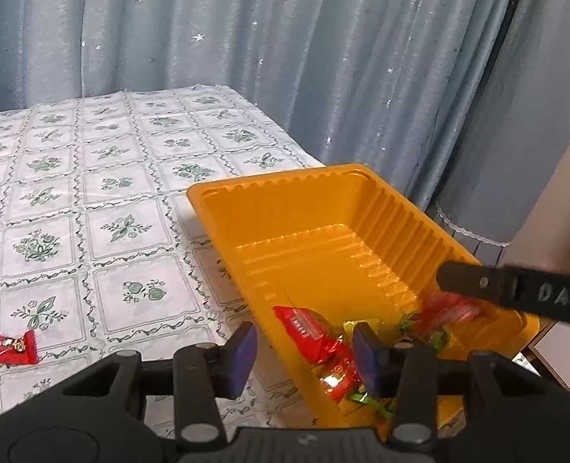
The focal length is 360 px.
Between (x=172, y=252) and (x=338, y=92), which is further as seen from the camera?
(x=338, y=92)

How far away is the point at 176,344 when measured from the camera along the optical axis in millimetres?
263

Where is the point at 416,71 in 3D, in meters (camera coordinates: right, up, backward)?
(0.436, 0.546, -1.088)

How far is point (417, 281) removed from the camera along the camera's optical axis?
350mm

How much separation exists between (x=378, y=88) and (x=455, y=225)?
0.567 metres

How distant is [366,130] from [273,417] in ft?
3.721

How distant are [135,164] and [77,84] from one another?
353 mm

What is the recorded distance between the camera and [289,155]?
0.524 meters

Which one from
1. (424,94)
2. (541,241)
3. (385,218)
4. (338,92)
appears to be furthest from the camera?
(541,241)

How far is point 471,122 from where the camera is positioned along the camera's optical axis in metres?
1.135

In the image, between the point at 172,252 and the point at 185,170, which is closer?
the point at 172,252

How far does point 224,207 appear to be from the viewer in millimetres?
337

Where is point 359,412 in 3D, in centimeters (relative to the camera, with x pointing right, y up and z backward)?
(5.3, -13.2, -23.8)

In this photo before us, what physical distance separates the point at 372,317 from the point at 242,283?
5.59 inches

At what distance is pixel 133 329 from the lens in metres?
0.265

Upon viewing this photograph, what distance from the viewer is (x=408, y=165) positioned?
129.1cm

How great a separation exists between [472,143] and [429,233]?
38.80 inches

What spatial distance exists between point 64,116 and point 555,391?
70.6 centimetres

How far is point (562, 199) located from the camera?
1.147m

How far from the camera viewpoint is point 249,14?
0.744 metres

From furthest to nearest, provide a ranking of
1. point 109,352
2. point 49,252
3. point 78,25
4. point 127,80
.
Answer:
point 127,80, point 78,25, point 49,252, point 109,352

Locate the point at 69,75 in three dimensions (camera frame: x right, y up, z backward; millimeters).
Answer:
(-435, 312, -588)

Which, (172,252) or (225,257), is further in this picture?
(172,252)
